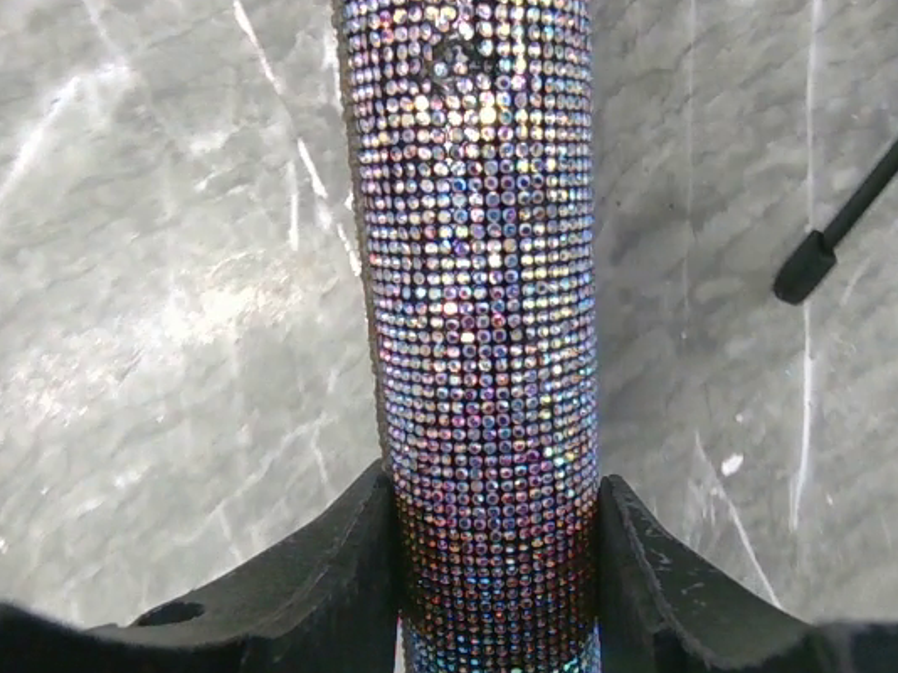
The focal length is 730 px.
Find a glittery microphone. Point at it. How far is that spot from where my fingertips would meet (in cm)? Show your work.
Where the fingertips would meet: at (509, 482), depth: about 14.9 cm
Glittery microphone: at (464, 63), depth: about 9.6 cm
Ahead = object depth - fingertip depth = 9.6 - 14.9 = -5.3 cm
Right of the fingertips: about -0.4 cm
Down from the fingertips: about -6.2 cm
Total distance = sqrt(ahead^2 + right^2 + down^2) = sqrt((-5.3)^2 + (-0.4)^2 + (-6.2)^2) = 8.2 cm
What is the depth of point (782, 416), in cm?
23.9
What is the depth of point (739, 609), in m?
0.08
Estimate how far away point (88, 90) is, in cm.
19.4
